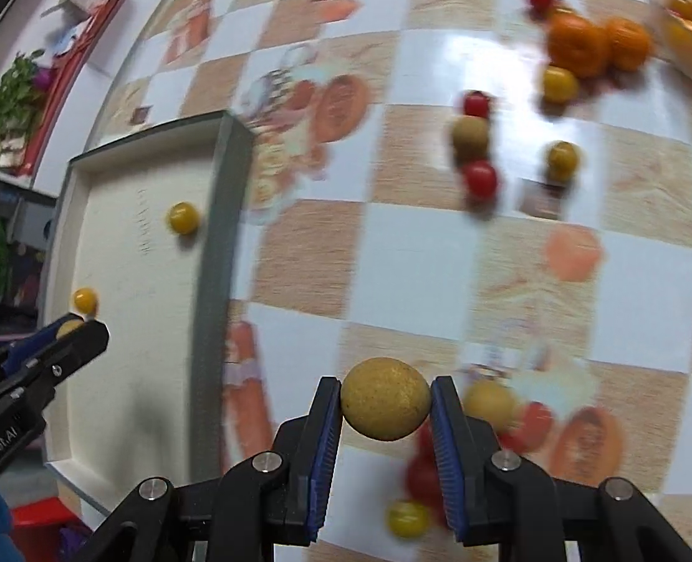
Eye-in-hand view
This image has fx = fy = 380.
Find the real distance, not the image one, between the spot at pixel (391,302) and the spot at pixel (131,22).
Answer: about 73.5 in
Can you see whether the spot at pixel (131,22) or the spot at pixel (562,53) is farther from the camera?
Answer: the spot at pixel (131,22)
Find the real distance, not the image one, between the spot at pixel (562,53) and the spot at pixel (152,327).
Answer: about 12.4 in
